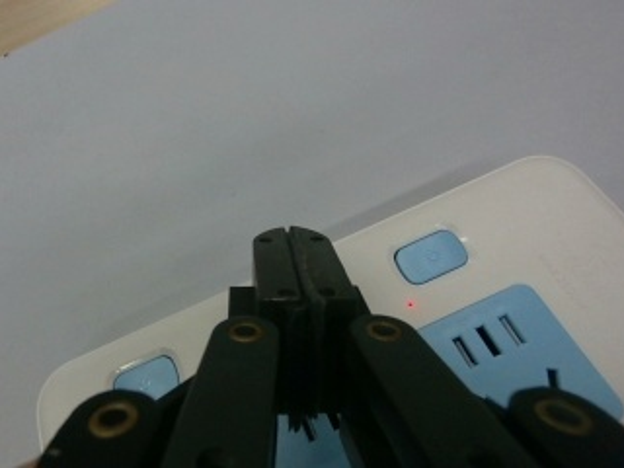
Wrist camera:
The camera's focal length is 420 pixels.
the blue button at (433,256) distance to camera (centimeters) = 11.4
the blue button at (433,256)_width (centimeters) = 1.1
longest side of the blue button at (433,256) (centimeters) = 1.9
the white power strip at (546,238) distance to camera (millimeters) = 112
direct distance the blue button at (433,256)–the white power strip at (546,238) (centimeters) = 3.0
